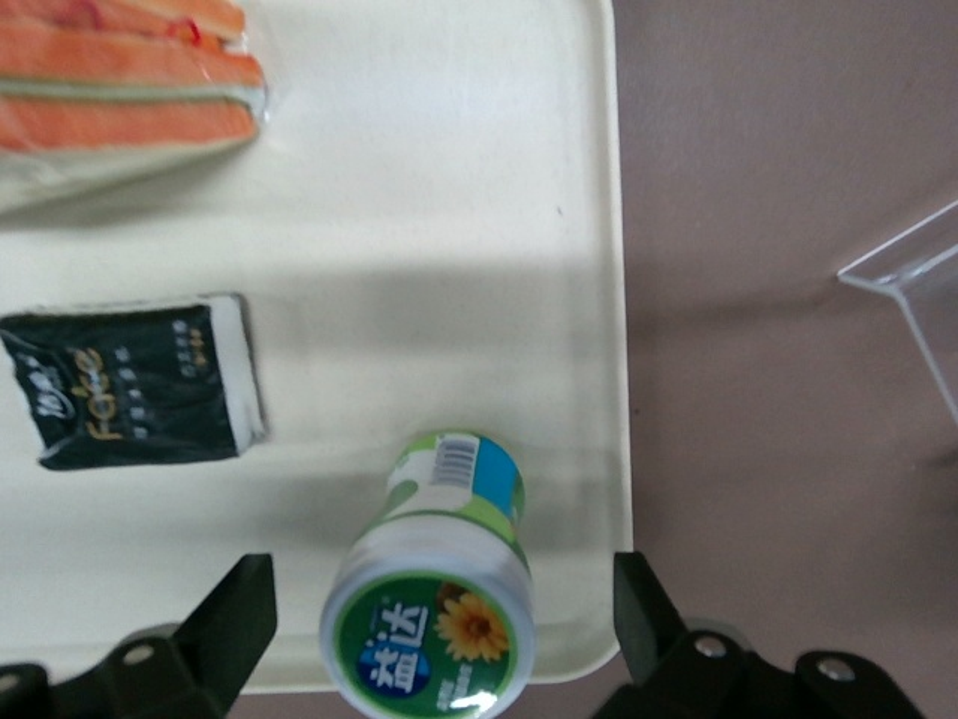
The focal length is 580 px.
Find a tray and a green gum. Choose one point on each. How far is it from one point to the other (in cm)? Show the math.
Tray: at (586, 225), depth ~ 19.4 cm
Green gum: at (436, 598), depth ~ 13.8 cm
Gap across the image ~ 11.2 cm
Depth gap = 19.4 - 13.8 = 5.6 cm
Total distance = sqrt(gap across the image**2 + depth gap**2) = sqrt(11.2**2 + 5.6**2) = 12.5 cm
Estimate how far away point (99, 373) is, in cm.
18.4
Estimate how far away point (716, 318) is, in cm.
20.1
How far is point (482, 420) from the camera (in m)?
0.214
